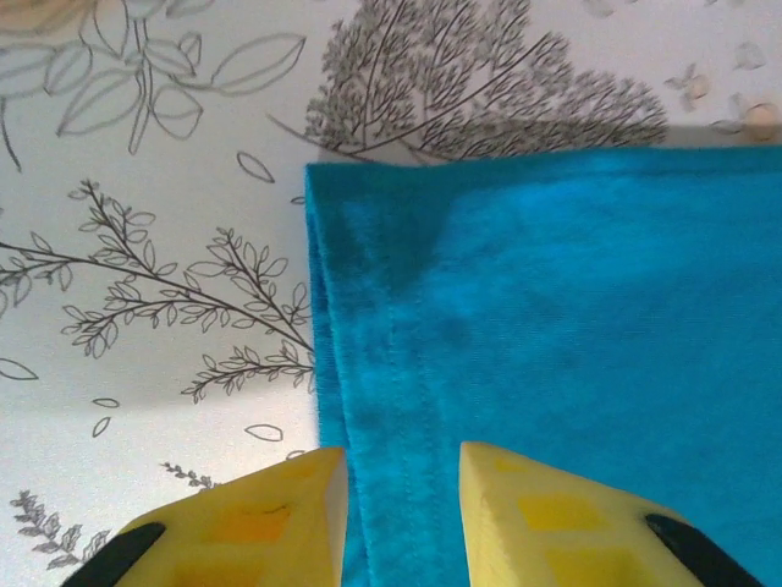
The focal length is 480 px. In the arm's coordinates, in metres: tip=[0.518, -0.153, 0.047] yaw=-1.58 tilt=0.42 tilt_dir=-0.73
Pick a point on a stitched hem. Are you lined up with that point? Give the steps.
Stitched hem: pixel (379, 367)
Where the gripper would land: (377, 424)
Error right in the image ≈ 0.001 m
Error up in the image ≈ 0.014 m
Image right, in the arm's axes = (cos(yaw), sin(yaw)) = (cos(-1.58), sin(-1.58)) = (-0.009, -1.000)
Image up, in the arm's axes = (-sin(yaw), cos(yaw)) = (1.000, -0.009)
Move = error right * image right + error up * image up = 0.001 * (-0.009, -1.000) + 0.014 * (1.000, -0.009) = (0.014, -0.001) m
New position = tip + move = (0.518, -0.153) + (0.014, -0.001) = (0.532, -0.154) m
Length of the move = sqrt(0.014^2 + (-0.001)^2) = 0.014 m
Lined up (within 0.02 m)? 0.014 < 0.02, so yes
